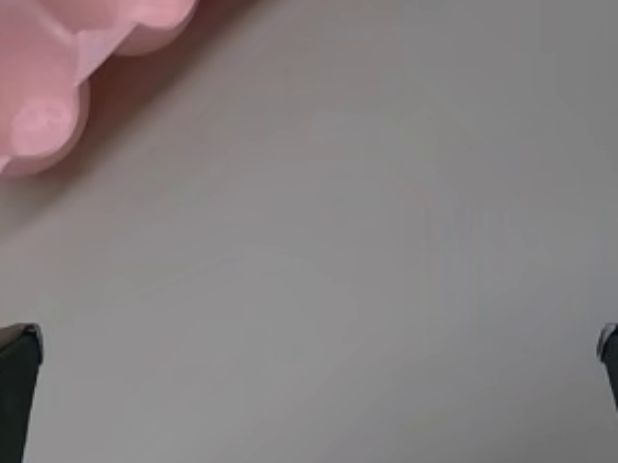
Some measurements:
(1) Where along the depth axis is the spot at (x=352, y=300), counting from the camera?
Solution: 20.2 centimeters
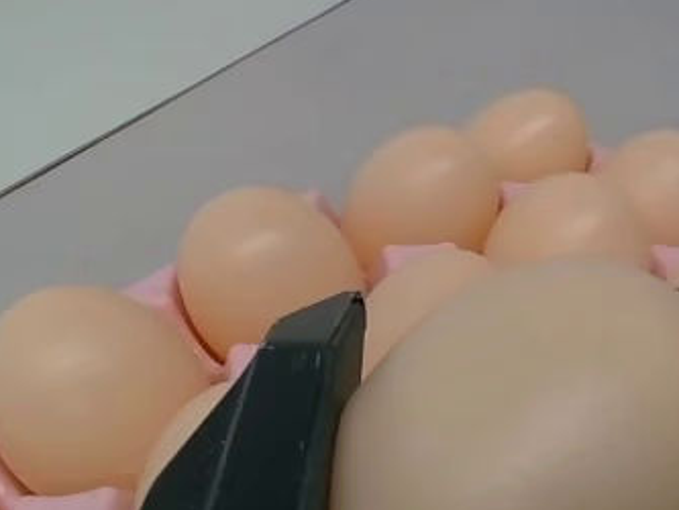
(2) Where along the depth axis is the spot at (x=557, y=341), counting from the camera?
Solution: 7.2 centimeters
